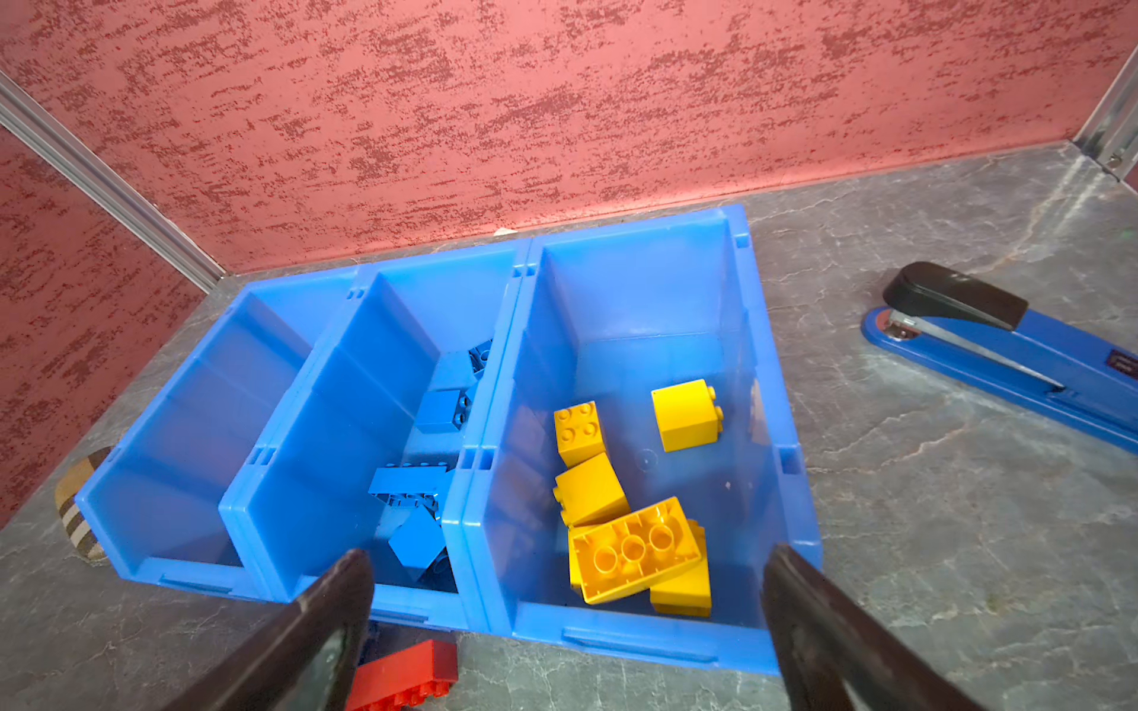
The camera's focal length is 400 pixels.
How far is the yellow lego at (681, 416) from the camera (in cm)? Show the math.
True size ≈ 4.3 cm
Opposite edges: (657, 422), (720, 407)
Apparent size = √((720 - 657)² + (422 - 407)²) = 65 px
Distance from the camera = focal length · true size / apparent size = 400 · 4.3 / 65 = 26.5 cm
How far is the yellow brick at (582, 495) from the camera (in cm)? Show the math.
True size ≈ 4.1 cm
Opposite edges: (561, 505), (618, 481)
Apparent size = √((618 - 561)² + (505 - 481)²) = 62 px
Distance from the camera = focal length · true size / apparent size = 400 · 4.1 / 62 = 26.5 cm
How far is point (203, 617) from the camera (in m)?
0.323
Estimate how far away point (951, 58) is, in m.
0.361
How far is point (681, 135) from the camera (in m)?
0.439
